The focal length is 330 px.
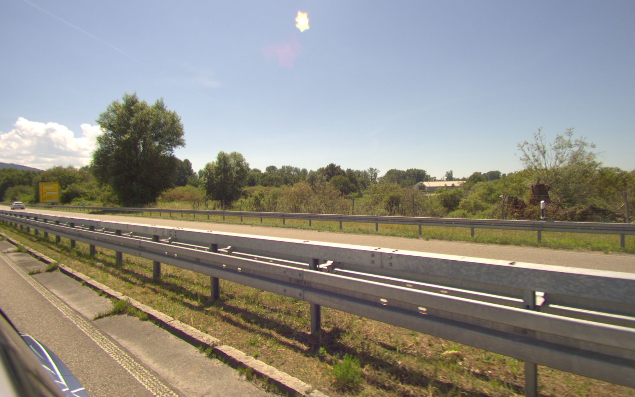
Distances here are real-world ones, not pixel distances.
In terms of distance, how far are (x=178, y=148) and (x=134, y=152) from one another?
5.38 m

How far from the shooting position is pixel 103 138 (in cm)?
4445

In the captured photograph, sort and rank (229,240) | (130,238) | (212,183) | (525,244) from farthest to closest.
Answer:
(212,183) > (229,240) > (525,244) > (130,238)

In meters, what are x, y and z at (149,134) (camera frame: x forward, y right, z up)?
(47.50, -23.44, 8.84)

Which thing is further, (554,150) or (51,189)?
(51,189)

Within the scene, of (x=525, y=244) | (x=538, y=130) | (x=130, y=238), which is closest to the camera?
(x=130, y=238)

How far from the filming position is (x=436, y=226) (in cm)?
1269

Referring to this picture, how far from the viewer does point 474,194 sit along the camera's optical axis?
98.3 feet

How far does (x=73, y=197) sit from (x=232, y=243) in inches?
3101

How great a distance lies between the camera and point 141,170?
133ft

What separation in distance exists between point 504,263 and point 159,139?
43.4 metres

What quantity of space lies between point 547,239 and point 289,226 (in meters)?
12.0

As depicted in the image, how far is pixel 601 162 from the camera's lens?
58.0ft

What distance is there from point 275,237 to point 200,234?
13.7 feet

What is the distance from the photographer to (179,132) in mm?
47682

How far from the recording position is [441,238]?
39.5 ft

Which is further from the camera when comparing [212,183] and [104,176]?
[212,183]

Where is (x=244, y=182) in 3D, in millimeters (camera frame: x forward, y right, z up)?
(66125, -13608, 2813)

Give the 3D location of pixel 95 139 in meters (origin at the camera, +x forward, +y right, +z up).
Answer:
(44.43, -29.26, 7.57)

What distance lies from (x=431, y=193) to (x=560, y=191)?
10.5 meters

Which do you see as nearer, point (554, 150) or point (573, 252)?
point (573, 252)

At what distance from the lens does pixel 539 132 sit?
791 inches

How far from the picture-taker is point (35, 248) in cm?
1053
